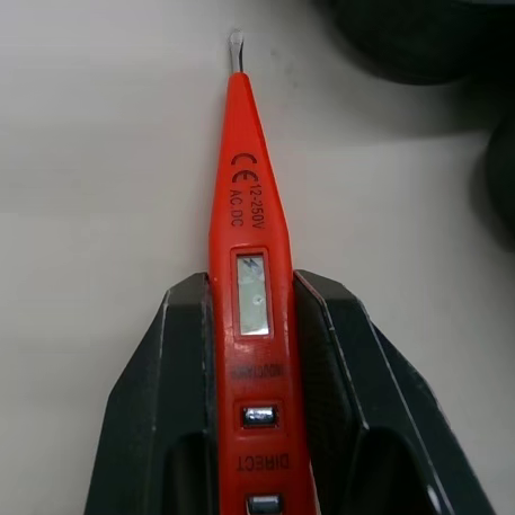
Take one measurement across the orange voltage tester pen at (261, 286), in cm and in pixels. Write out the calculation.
True size ≈ 1.7 cm
Endpoints: (208, 288), (293, 285)
Size in pixels = √((293 − 208)² + (288 − 285)²) = 85 px
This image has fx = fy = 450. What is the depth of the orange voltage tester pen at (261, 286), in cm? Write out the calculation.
Distance from the camera = focal length × true size / size in pixels = 450 × 1.7 / 85 = 9.0 cm
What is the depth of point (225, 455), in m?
0.08
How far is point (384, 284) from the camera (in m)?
0.10
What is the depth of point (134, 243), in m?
0.11
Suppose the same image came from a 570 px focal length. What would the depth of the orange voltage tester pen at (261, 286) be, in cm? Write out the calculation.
Distance from the camera = focal length × true size / size in pixels = 570 × 1.7 / 85 = 11.4 cm
